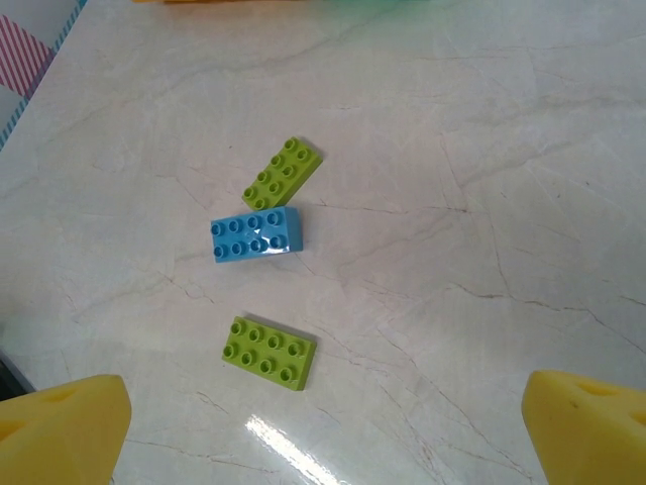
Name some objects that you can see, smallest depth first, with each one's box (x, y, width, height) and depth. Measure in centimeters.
1. green toy brick: [222, 317, 94, 74]; 25.4 cm
2. blue toy brick: [211, 206, 92, 57]; 27.4 cm
3. green toy brick: [242, 137, 80, 74]; 29.7 cm

